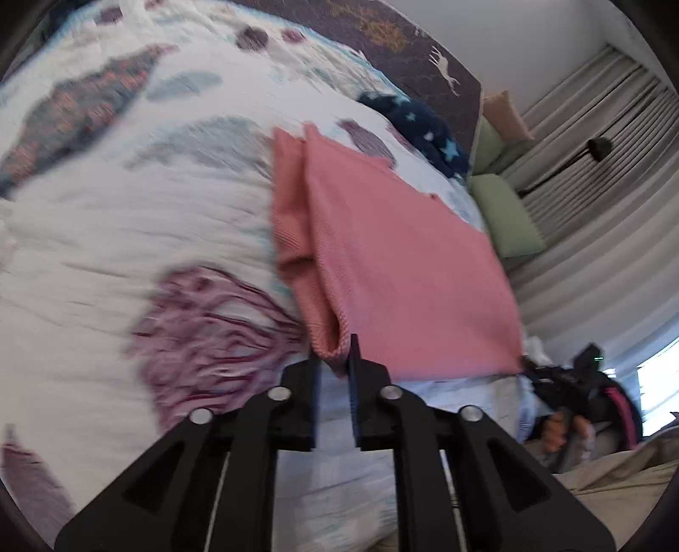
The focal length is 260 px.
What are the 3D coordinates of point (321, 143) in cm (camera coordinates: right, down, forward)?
(-1.6, -14.4, 25.6)

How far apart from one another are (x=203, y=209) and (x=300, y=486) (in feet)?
0.615

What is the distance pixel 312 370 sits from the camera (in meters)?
0.095

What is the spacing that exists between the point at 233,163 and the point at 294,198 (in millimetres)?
65

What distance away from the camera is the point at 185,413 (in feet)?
0.326

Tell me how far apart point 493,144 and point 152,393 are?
1798mm

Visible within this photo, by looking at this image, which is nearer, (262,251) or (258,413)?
(258,413)

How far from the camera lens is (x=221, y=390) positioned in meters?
0.116

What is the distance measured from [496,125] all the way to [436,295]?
1603mm

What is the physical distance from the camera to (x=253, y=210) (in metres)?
0.181

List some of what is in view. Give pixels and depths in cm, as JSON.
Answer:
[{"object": "bed", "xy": [127, 221], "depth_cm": 13.3}]

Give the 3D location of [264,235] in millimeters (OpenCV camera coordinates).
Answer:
(-50, -29, 176)

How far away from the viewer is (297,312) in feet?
0.533

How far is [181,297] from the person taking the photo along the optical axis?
0.422 ft

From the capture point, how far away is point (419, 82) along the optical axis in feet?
2.972

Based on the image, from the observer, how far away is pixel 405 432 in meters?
0.060

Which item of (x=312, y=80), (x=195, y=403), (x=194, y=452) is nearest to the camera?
(x=194, y=452)
